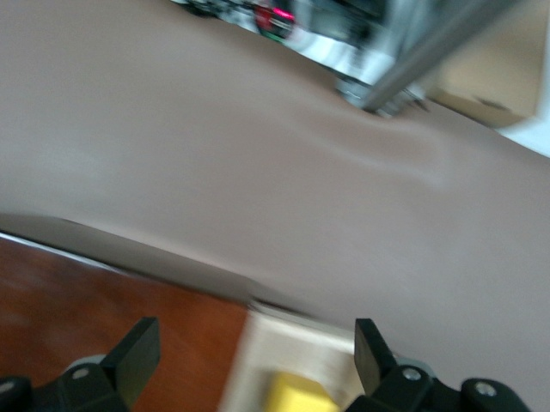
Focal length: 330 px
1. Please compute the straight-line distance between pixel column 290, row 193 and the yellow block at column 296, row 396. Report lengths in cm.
26.4 cm or so.
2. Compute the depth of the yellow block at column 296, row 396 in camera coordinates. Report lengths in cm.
33.7 cm, roughly.
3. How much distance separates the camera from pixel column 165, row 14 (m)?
Pixel column 165, row 14 sits about 0.481 m away.
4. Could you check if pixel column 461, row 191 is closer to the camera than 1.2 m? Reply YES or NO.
YES
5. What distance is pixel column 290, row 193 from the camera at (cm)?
The depth is 49.2 cm.
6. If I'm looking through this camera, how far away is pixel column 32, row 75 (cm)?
It's 44.9 cm away.
